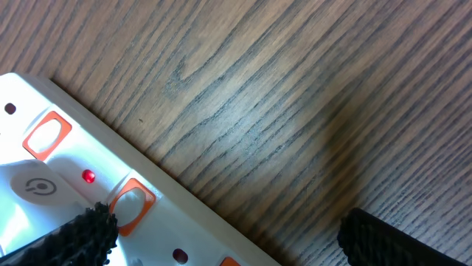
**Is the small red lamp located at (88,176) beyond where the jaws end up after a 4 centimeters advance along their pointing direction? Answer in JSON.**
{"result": false}

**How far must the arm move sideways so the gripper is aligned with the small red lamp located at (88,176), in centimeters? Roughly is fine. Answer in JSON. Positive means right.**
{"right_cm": -7}

